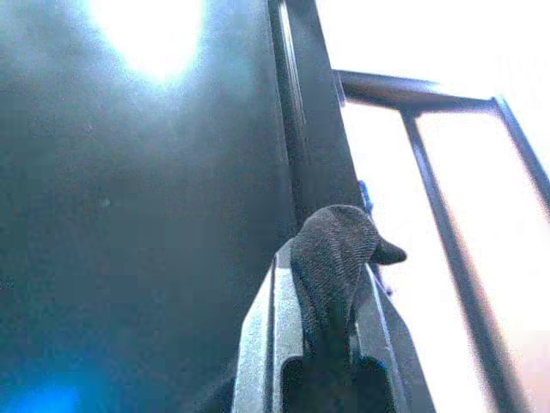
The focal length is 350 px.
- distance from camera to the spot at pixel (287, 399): 6.9 centimeters
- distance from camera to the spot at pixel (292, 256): 8.6 centimeters
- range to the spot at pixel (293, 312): 7.5 centimeters
